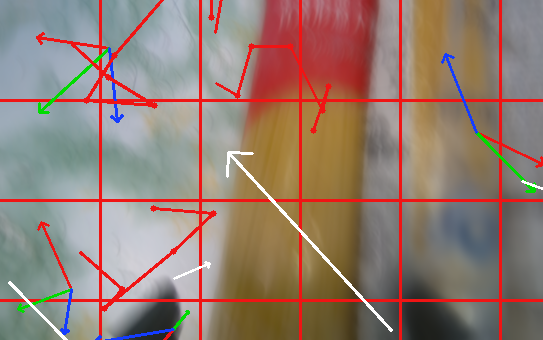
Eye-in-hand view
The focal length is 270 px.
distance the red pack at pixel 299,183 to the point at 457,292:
7 centimetres
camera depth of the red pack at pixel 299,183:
11 centimetres
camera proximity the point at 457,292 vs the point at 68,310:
The point at 457,292
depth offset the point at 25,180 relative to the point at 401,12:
6 centimetres
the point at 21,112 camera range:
17 centimetres
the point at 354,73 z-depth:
11 centimetres
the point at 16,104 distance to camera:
17 centimetres
